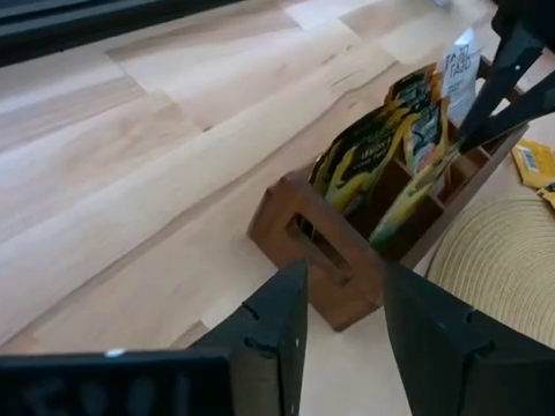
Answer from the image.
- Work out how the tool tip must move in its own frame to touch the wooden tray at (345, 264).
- Right: 4 mm, down: 31 mm and forward: 67 mm.
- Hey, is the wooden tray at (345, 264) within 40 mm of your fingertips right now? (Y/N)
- N.
